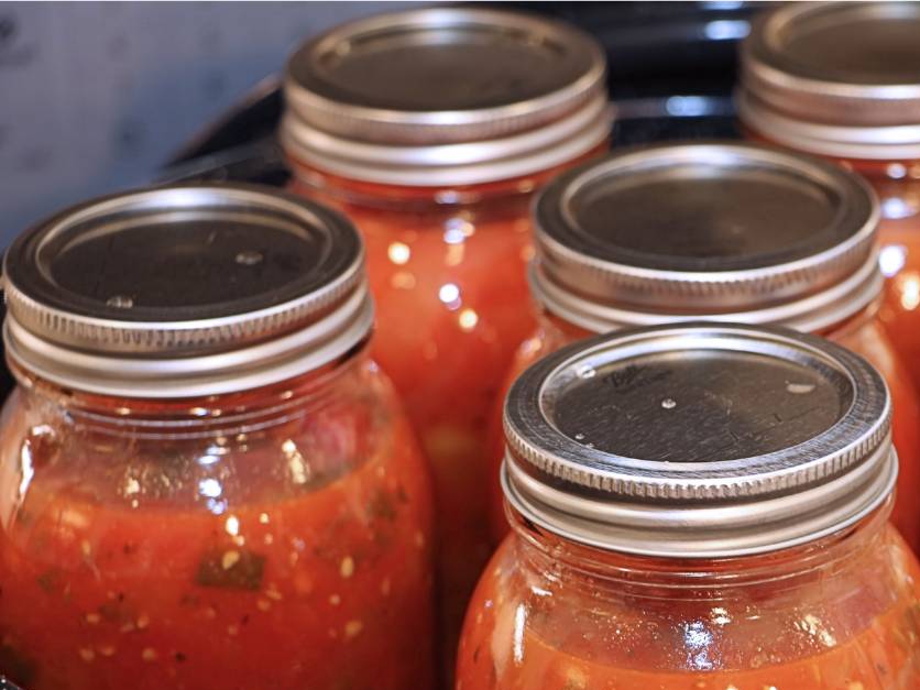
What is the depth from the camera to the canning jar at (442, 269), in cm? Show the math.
Opposite edges: (605, 56), (445, 599)
Physical size parallel to the image plane ≈ 12.1 cm
Apparent size = √((605 - 445)² + (599 - 56)²) = 566 px
Focal length ≈ 3370 px
Depth = focal length × physical size / apparent size = 3370 × 12.1 / 566 = 72.0 cm
